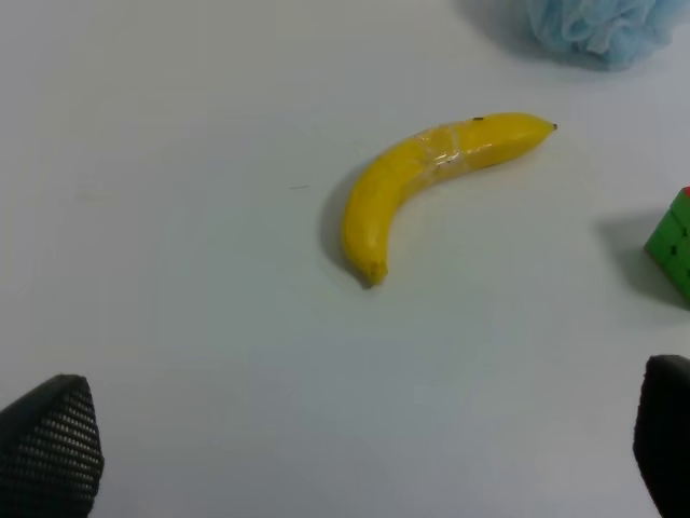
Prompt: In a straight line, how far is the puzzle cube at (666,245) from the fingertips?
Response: Close to 361 mm.

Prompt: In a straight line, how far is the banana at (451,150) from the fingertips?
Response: Close to 349 mm.

